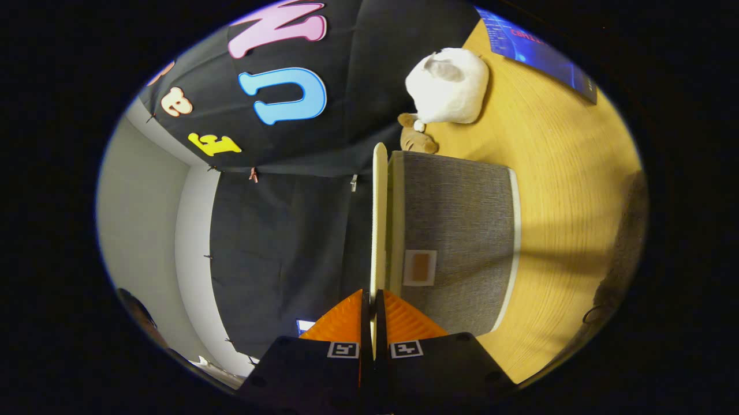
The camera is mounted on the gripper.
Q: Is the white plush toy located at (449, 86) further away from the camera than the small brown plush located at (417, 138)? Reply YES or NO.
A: NO.
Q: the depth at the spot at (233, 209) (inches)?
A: 43.3
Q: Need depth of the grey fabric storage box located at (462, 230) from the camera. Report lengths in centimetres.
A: 17.9
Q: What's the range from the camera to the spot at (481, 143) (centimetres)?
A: 27.6
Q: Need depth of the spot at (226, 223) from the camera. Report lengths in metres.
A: 1.080
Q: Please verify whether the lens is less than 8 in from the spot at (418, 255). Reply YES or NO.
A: YES.
